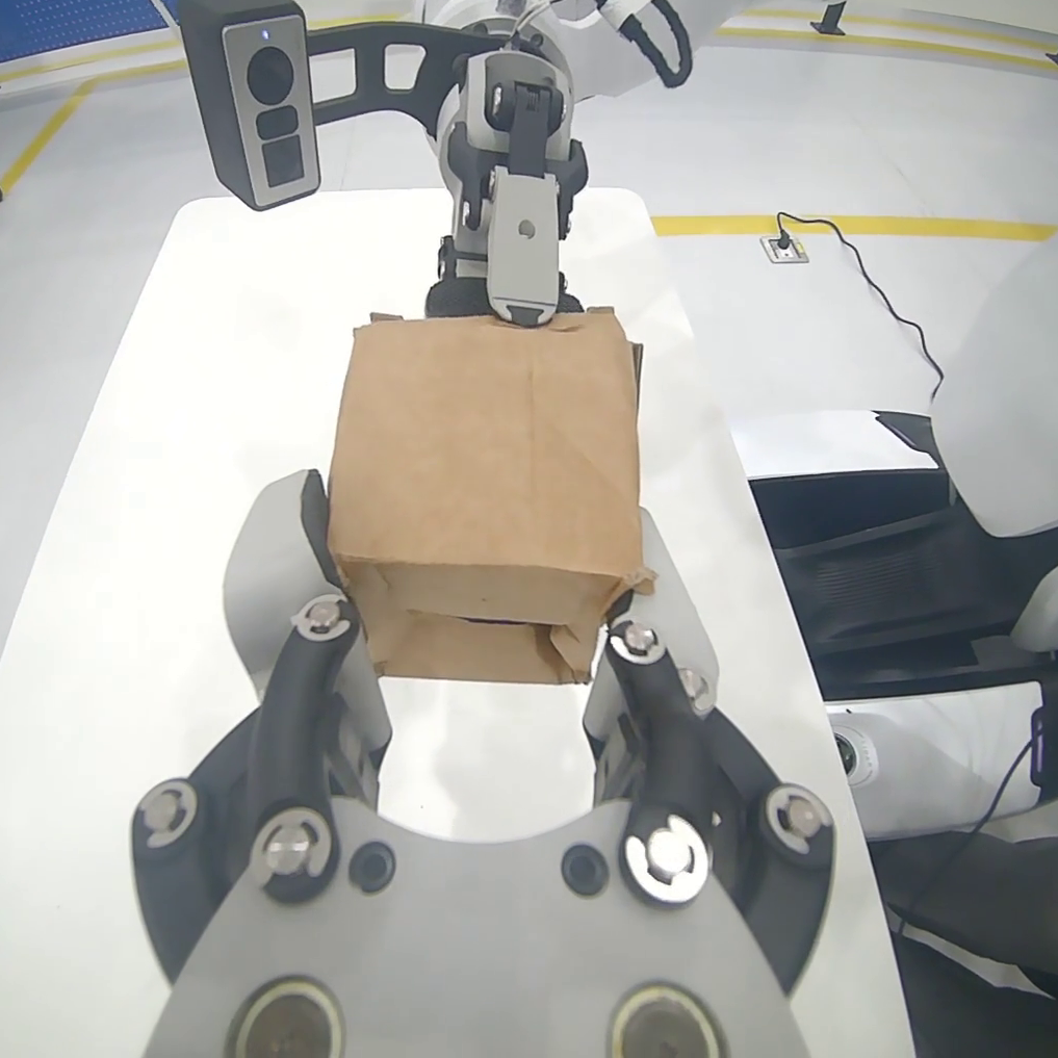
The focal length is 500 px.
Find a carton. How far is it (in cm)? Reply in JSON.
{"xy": [485, 461], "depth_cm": 11.0}
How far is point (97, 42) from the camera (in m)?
2.25
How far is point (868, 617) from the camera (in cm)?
66.2
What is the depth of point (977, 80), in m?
2.04
